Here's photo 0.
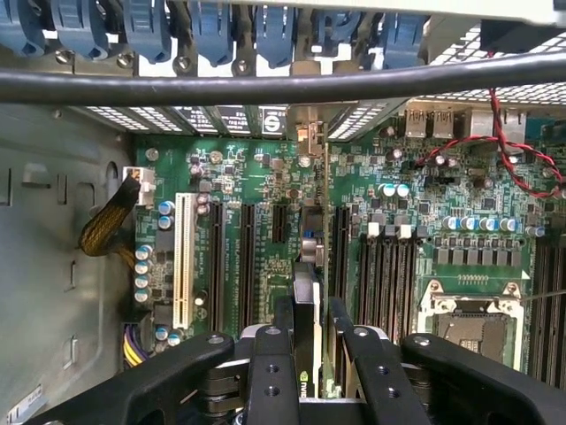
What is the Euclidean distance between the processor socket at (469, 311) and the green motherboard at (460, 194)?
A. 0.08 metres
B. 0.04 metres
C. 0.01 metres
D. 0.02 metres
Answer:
A. 0.08 metres
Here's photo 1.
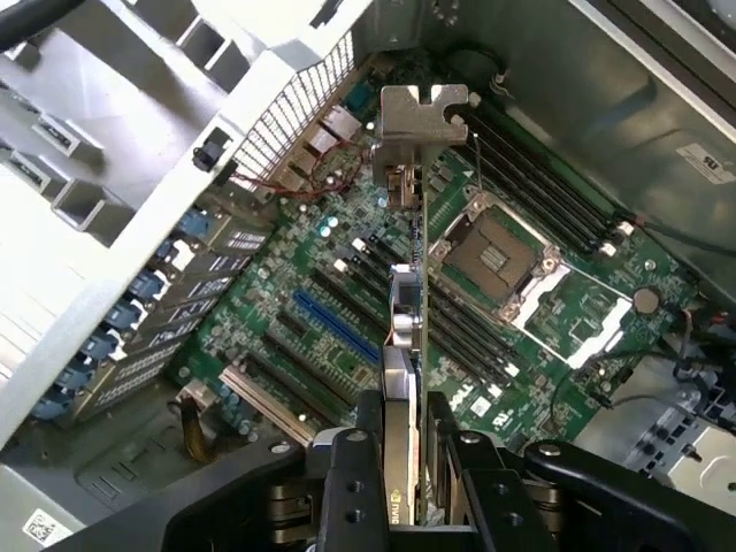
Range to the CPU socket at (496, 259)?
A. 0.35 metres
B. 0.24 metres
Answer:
A. 0.35 metres
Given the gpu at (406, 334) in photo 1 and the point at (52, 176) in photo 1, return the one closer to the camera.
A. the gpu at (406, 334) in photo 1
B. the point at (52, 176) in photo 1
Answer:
A. the gpu at (406, 334) in photo 1
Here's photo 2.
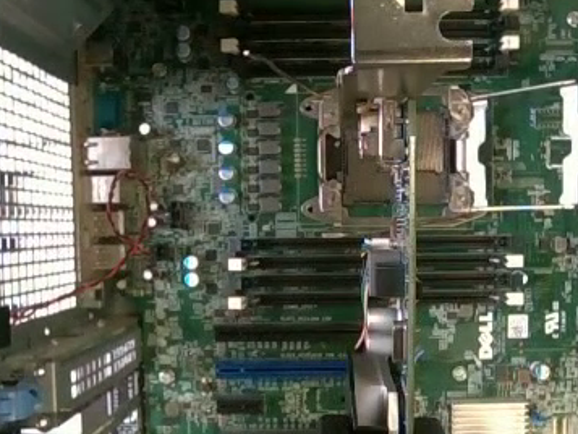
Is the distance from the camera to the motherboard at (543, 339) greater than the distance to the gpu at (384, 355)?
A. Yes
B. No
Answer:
A. Yes
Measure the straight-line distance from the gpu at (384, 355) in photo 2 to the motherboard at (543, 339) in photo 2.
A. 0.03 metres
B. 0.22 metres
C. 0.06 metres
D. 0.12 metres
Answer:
B. 0.22 metres
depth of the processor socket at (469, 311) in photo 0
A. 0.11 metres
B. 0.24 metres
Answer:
B. 0.24 metres
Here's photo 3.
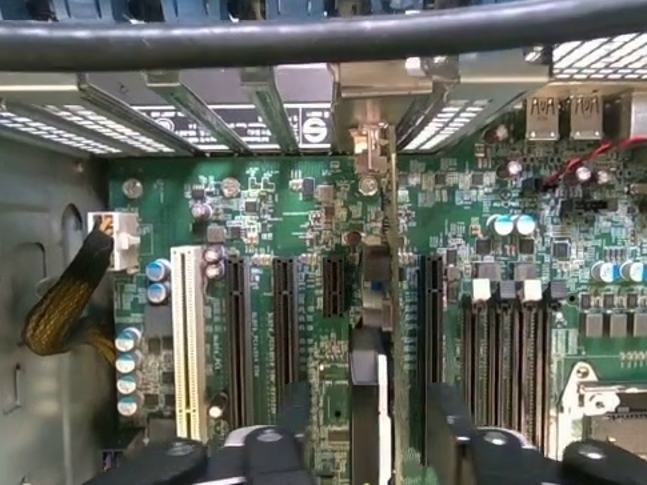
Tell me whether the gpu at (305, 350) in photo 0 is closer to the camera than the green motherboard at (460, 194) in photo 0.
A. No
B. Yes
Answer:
B. Yes
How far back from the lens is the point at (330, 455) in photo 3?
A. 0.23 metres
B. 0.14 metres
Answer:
A. 0.23 metres
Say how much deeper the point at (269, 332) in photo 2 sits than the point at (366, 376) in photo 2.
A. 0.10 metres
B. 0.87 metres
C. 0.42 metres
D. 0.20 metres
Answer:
D. 0.20 metres
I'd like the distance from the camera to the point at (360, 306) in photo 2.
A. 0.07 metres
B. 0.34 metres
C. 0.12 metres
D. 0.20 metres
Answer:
B. 0.34 metres
